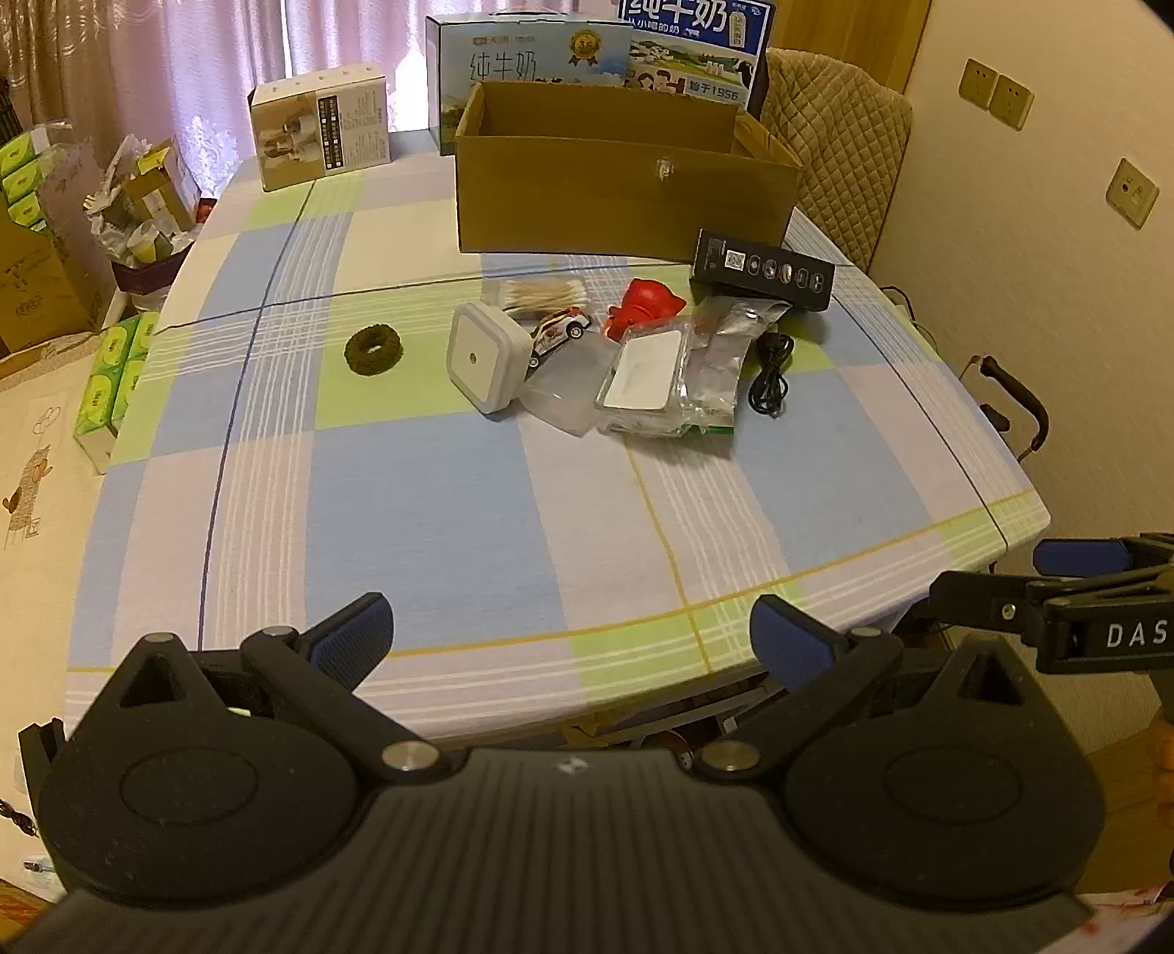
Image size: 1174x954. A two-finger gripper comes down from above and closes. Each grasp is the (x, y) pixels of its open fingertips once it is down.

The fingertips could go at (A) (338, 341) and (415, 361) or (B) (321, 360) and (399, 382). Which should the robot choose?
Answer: A

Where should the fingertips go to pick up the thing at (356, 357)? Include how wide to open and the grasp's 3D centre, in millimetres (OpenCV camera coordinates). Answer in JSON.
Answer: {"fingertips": [[334, 363], [413, 342]], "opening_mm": 65, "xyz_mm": [-155, -89, 403]}

